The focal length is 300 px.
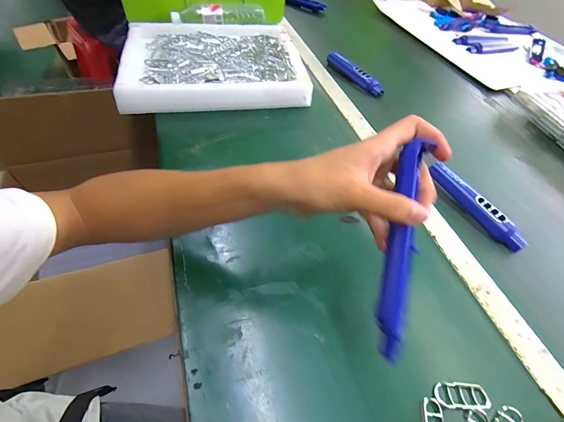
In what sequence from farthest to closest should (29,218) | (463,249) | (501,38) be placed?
(501,38) → (463,249) → (29,218)

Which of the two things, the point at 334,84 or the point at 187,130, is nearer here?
the point at 187,130

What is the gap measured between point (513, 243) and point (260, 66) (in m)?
0.536

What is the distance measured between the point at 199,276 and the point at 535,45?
1153 millimetres

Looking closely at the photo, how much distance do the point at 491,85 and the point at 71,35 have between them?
5.732 ft

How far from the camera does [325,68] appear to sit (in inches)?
28.28

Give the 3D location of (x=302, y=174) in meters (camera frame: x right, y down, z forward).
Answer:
(0.017, -0.029, 0.241)

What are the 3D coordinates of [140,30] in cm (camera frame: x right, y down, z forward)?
(-32.1, -40.9, 68.0)

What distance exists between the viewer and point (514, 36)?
0.916 metres

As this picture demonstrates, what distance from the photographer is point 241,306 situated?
0.340 meters

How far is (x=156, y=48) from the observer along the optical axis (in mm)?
652

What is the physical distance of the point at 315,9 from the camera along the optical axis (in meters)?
0.986

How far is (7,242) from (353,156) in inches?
10.84

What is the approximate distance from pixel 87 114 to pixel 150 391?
0.774 m

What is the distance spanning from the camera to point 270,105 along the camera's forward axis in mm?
582

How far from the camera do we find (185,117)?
0.565 meters

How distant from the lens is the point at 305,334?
1.062 ft

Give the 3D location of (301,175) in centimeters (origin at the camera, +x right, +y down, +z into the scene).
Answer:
(1.5, -2.8, 24.1)

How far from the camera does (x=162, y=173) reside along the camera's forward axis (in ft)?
0.974

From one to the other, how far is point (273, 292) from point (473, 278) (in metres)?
0.261

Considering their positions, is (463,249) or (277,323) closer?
(277,323)

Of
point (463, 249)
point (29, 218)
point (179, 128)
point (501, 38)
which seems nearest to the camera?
point (29, 218)

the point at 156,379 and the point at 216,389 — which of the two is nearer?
the point at 216,389
